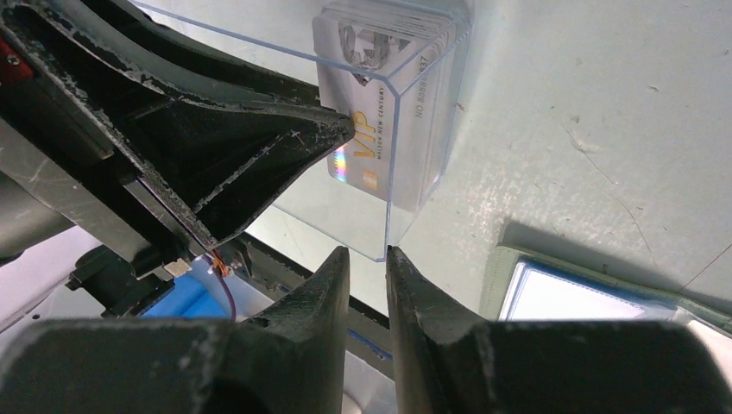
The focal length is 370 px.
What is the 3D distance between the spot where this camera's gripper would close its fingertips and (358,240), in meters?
0.14

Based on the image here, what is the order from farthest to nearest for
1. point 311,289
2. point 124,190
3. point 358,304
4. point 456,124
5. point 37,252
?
point 37,252
point 358,304
point 456,124
point 124,190
point 311,289

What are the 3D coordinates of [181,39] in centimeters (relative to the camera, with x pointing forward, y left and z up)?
(13.9, 7.1, 6.4)

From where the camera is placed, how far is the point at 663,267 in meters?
0.17

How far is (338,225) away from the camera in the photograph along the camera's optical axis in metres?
0.30

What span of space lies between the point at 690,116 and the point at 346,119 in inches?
4.99

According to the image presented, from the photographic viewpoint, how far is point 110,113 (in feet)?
0.33

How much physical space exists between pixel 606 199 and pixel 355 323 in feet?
1.00

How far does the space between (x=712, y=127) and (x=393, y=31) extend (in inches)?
4.44

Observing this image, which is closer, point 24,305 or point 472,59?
point 472,59

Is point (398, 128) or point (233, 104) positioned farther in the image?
point (398, 128)

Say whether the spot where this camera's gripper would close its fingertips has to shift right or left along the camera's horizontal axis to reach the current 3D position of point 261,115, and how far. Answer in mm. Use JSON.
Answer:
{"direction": "left", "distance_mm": 39}

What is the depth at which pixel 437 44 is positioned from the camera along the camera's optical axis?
12.9 cm

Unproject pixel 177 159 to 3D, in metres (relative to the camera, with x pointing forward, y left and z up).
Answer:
(0.131, 0.068, 0.017)

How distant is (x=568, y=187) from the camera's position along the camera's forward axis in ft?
0.55

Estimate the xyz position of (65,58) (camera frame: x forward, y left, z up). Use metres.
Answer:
(0.089, 0.074, 0.036)

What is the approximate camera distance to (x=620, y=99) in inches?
5.24

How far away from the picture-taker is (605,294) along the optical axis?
181mm

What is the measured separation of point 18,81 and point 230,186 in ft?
0.24

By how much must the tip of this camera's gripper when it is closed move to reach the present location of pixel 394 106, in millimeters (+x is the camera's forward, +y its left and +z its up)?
(1, -11, 58)

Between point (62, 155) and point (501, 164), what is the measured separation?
167 millimetres

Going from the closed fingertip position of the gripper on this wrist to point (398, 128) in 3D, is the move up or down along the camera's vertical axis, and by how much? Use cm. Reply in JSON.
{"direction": "up", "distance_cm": 5.1}

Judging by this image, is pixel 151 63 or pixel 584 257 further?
pixel 584 257

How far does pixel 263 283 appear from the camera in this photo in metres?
0.49

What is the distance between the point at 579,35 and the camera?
127mm

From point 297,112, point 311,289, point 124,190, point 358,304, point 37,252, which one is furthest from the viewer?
point 37,252

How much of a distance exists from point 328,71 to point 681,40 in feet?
0.40
